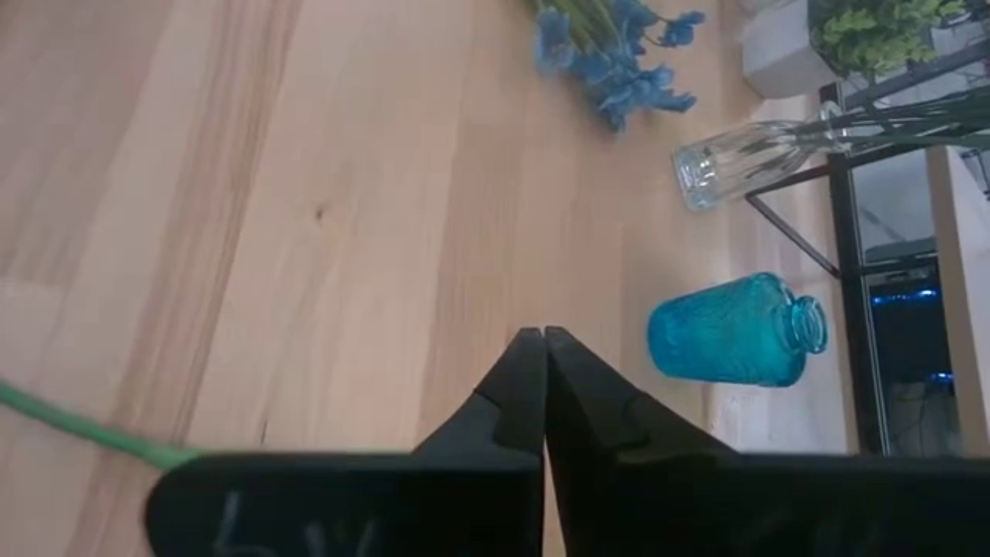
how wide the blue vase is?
I'd put it at 6.3 centimeters.
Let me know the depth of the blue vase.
It's roughly 30.0 centimeters from the lens.
